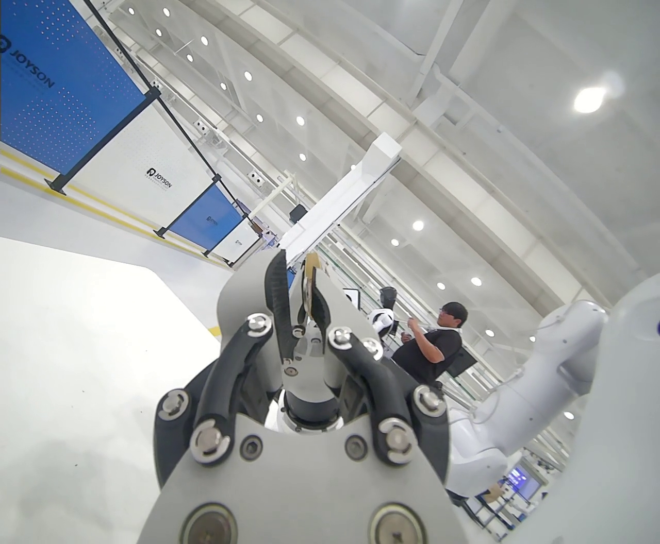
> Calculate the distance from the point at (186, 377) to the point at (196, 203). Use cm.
355.3
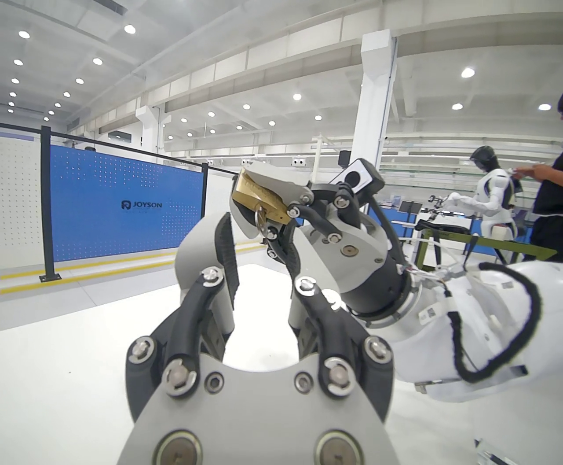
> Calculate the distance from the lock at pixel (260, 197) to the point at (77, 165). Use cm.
217.3
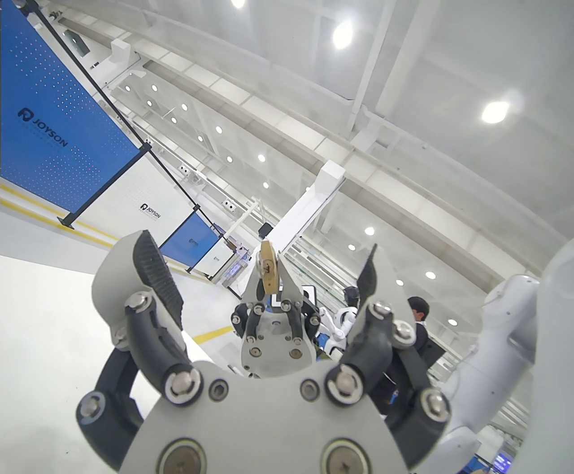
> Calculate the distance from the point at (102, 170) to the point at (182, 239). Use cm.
195.8
